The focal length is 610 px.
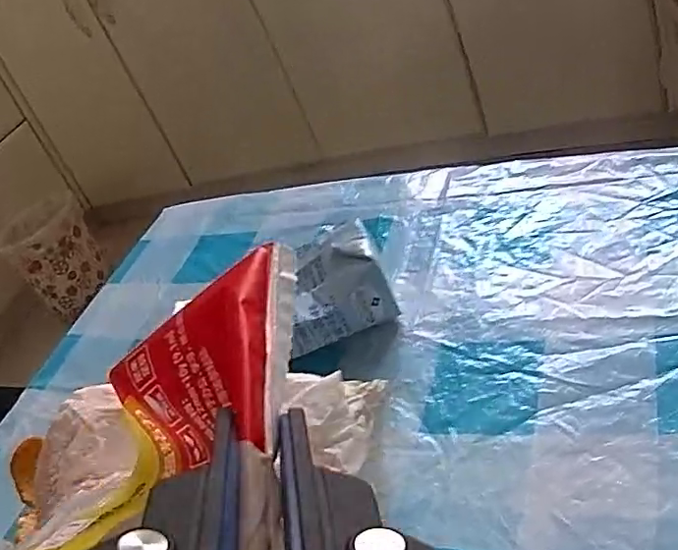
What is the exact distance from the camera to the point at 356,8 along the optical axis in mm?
1039

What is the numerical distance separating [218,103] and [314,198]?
90.0 cm

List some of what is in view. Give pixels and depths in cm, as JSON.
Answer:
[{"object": "red-and-yellow packet", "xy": [208, 361], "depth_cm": 12.9}]

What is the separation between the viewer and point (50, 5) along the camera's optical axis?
1.167 m

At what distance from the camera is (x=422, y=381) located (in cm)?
29.4

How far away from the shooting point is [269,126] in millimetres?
1281

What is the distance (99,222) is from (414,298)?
57.17 inches

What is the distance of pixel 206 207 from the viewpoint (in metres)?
0.517

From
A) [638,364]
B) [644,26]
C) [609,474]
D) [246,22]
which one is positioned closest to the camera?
[609,474]

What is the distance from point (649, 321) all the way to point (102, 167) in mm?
1467

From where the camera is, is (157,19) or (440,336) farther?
(157,19)

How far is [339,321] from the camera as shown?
1.024 ft

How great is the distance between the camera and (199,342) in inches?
5.23

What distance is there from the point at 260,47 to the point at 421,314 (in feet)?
3.173

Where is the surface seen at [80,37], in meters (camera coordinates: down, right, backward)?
(-0.549, -0.578, -1.215)

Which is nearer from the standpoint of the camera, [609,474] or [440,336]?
[609,474]

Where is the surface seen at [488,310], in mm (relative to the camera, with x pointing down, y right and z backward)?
(19, 80, -315)

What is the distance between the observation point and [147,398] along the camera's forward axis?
0.461 ft
